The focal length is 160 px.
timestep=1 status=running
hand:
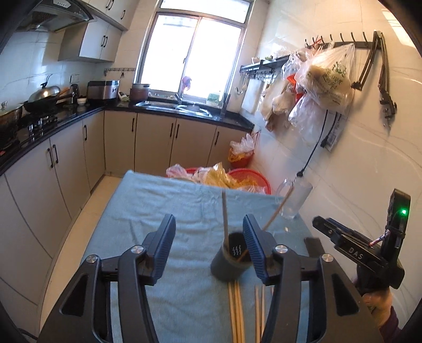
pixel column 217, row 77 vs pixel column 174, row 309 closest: pixel column 174, row 309
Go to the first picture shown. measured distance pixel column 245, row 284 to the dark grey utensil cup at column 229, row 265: 10.2 cm
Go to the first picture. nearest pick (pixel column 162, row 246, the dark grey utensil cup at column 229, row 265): pixel column 162, row 246
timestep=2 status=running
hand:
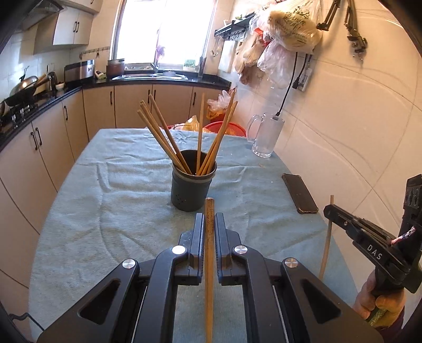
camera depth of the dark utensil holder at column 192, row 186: 27.8 cm
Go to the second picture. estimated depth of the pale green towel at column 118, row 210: 28.5 cm
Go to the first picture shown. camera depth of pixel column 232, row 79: 165.9 cm
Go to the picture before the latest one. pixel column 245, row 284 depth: 30.8 cm
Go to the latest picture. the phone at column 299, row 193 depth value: 43.3 cm
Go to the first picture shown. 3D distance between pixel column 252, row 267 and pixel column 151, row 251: 36.5 cm
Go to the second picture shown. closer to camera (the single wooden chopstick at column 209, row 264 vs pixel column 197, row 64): the single wooden chopstick at column 209, row 264
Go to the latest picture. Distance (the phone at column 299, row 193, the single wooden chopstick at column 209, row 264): 41.9 cm
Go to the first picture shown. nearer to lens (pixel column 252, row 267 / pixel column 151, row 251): pixel column 151, row 251
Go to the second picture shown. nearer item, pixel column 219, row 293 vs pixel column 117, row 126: pixel column 219, row 293
